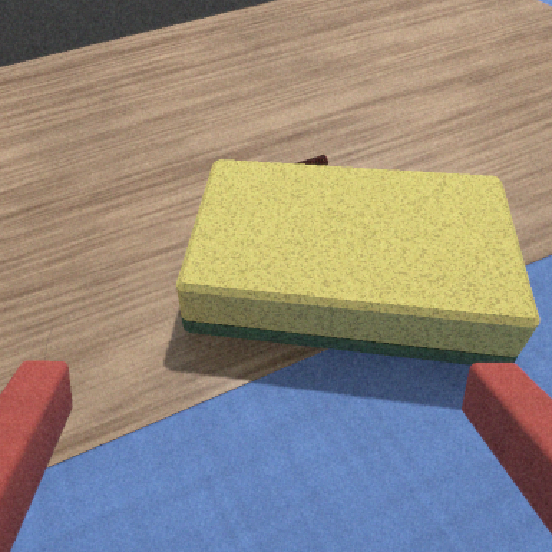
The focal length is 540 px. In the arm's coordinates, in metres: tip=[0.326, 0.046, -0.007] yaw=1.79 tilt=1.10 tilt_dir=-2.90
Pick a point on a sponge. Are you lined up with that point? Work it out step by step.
Sponge: at (359, 263)
Going straight down, the gripper lands at: (262, 528)
Offset right in the image: about 0.036 m
Offset up in the image: about 0.074 m
Image right, in the arm's axes = (cos(yaw), sin(yaw)) = (cos(1.79), sin(1.79)) = (-0.217, 0.976)
Image up, in the arm's axes = (-sin(yaw), cos(yaw)) = (-0.976, -0.217)
Move = offset right * image right + offset up * image up = 0.036 * (-0.217, 0.976) + 0.074 * (-0.976, -0.217) = (-0.080, 0.019) m
Target = tip + move = (0.326, 0.046) + (-0.080, 0.019) = (0.246, 0.065) m
Length of the move = sqrt((-0.080)^2 + 0.019^2) = 0.082 m
Lined up (within 0.02 m)? 0.082 >= 0.02, so no
